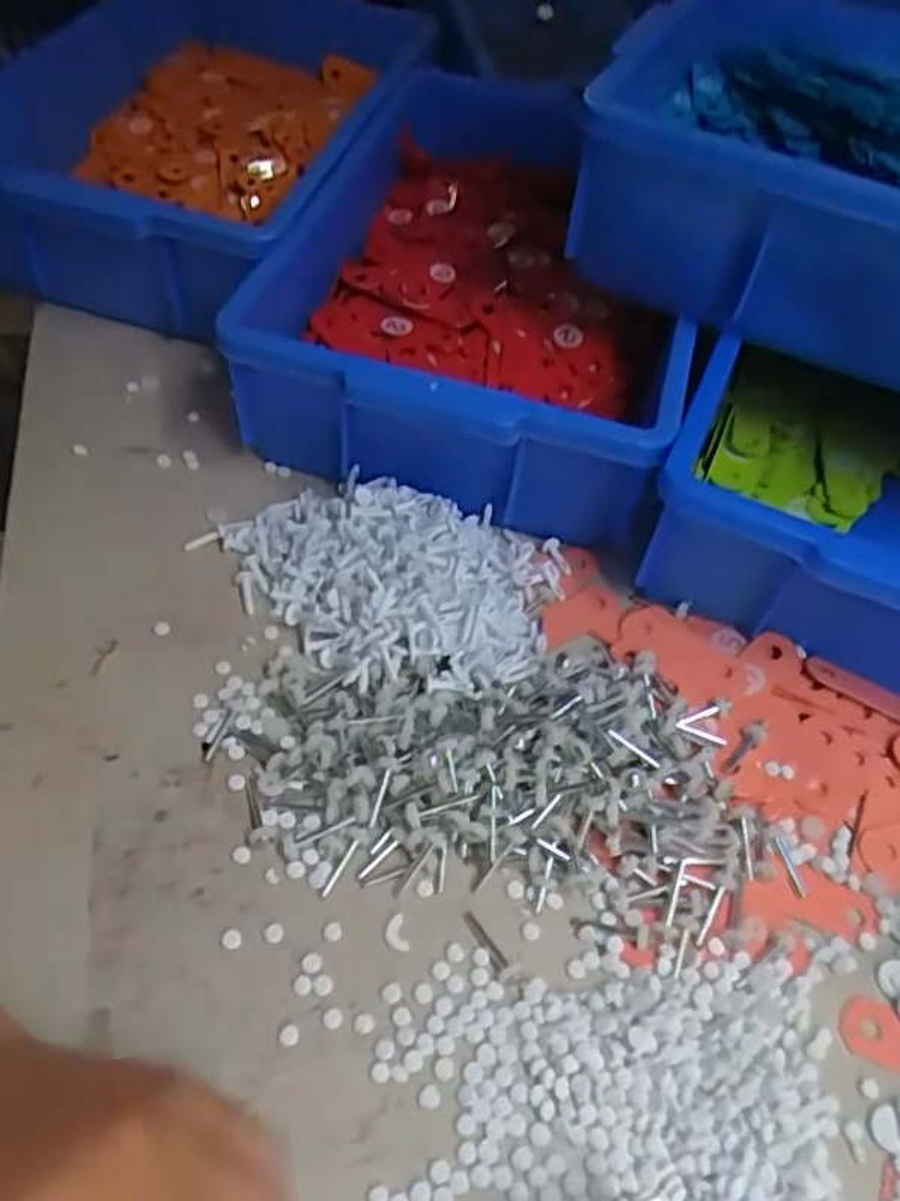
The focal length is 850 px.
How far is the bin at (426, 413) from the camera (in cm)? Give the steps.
Edge pixels: (227, 302), (681, 423)
Actual size ~ 29.2 cm
Size in the image = sqrt((681 - 227)**2 + (423 - 302)**2) = 470 px
Distance from the camera = focal length * actual size / size in the image = 850 * 29.2 / 470 = 52.8 cm
